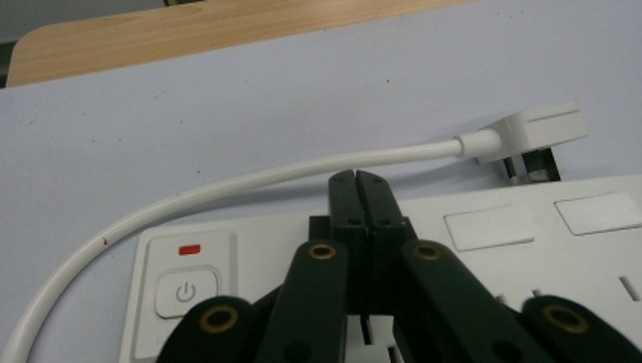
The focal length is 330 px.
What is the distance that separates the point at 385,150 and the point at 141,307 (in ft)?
0.343

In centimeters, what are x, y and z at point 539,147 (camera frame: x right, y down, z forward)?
(8.9, -1.4, 13.2)

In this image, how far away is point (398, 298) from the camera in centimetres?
7.4

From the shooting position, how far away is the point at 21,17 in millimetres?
1045

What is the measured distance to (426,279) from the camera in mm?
63

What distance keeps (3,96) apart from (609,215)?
11.38 inches

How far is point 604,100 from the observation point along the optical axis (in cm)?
19.1

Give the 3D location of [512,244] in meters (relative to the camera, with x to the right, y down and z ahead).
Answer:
(0.067, 0.022, 0.114)

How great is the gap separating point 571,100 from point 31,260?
280 millimetres

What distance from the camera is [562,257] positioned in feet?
0.367

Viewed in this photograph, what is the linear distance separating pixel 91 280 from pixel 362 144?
0.131m

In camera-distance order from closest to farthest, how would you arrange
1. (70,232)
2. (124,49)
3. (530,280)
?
(530,280) → (70,232) → (124,49)

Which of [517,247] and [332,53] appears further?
[332,53]

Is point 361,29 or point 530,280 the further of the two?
point 361,29

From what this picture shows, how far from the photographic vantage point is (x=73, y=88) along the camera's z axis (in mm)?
180

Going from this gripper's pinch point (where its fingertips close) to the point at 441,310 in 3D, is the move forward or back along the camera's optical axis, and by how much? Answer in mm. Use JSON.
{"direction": "back", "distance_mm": 59}

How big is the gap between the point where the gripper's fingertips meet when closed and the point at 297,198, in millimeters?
42

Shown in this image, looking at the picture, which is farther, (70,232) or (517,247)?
(70,232)

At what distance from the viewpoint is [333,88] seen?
188 millimetres

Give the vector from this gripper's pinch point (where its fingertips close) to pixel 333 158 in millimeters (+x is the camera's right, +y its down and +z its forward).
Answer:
(-4, -17, 24)

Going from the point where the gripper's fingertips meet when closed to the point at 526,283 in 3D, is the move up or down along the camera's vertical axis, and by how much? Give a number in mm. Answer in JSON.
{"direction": "down", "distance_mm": 26}

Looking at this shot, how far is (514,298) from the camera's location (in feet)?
0.339

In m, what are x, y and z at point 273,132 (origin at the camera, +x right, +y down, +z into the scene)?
(-0.025, -0.025, 0.169)

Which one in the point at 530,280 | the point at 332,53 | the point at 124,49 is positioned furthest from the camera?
the point at 124,49

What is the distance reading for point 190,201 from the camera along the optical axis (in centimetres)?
13.8

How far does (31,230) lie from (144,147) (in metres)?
0.057

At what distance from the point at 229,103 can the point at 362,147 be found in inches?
3.02
